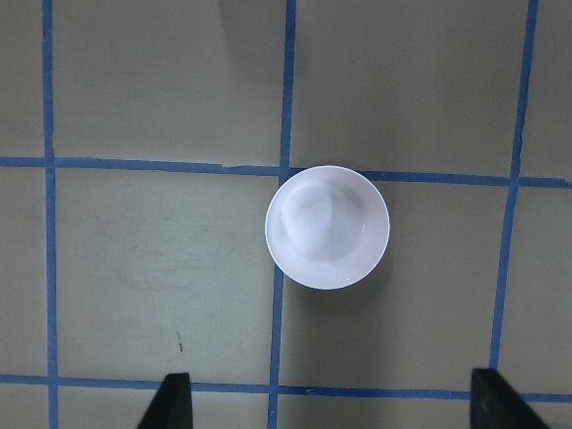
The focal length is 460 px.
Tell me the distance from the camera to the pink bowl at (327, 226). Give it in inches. Approx. 18.8 in
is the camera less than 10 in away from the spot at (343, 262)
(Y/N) N
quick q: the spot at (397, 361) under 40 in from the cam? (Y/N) Y
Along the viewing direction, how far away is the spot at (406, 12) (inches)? Approx. 17.9 in
